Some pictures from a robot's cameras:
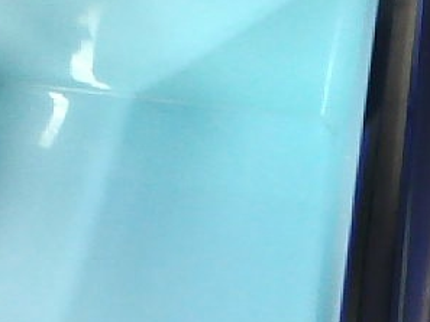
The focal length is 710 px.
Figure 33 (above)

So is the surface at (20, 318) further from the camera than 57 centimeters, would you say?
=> No
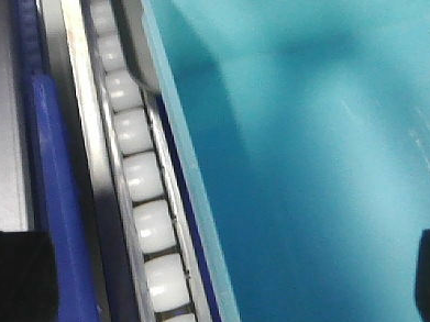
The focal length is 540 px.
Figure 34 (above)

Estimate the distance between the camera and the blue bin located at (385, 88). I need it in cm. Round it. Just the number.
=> 35
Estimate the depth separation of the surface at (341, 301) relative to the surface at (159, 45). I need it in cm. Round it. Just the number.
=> 5
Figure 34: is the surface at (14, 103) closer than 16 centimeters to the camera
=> No
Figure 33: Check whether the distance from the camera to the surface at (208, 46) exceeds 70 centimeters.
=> No
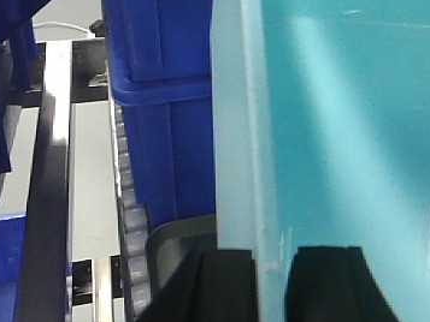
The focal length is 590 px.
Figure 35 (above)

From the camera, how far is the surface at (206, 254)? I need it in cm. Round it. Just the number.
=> 11
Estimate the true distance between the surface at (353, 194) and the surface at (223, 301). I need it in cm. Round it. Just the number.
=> 13
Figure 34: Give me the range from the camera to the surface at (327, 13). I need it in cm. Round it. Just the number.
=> 34
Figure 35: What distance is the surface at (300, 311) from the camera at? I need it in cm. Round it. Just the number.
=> 10
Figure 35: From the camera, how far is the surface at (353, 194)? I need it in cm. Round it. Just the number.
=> 22
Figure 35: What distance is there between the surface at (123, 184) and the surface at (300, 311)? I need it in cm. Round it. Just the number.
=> 59
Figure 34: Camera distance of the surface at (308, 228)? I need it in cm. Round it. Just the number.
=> 31
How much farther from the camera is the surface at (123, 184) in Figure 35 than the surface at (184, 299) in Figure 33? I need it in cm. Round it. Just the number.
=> 37
